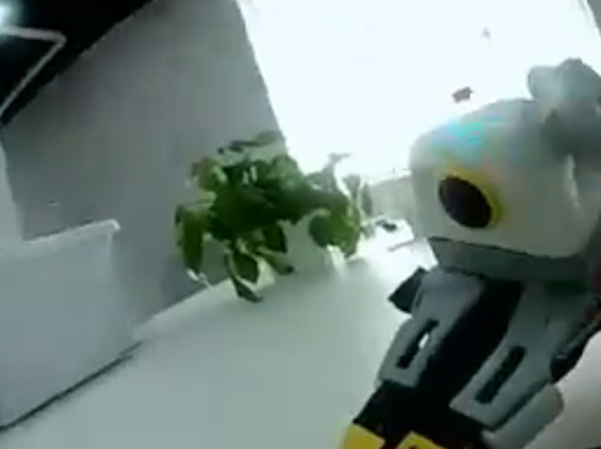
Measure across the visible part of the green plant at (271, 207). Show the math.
Actual size ~ 35.0 cm
Opposite edges: (181, 250), (337, 176)
Size in pixels = sqrt((337 - 181)**2 + (250 - 176)**2) = 173 px
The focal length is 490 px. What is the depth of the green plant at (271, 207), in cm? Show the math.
Depth = focal length * actual size / size in pixels = 490 * 35.0 / 173 = 99.1 cm
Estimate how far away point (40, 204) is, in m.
3.637
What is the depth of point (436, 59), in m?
2.335
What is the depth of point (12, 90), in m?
3.302
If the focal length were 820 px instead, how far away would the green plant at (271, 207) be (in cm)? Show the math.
Depth = focal length * actual size / size in pixels = 820 * 35.0 / 173 = 165.9 cm
